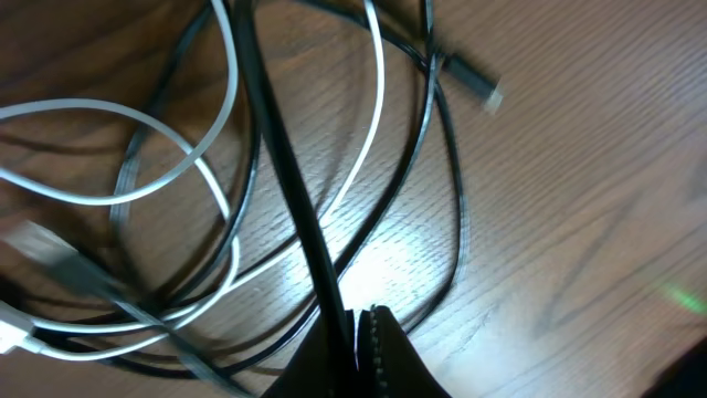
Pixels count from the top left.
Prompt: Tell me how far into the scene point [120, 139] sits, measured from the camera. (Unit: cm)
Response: 13.5 cm

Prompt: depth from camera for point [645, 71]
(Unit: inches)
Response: 7.8 in

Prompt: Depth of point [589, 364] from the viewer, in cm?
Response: 27.1 cm

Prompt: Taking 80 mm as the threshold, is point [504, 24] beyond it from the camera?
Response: yes

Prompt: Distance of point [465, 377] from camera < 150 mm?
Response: no

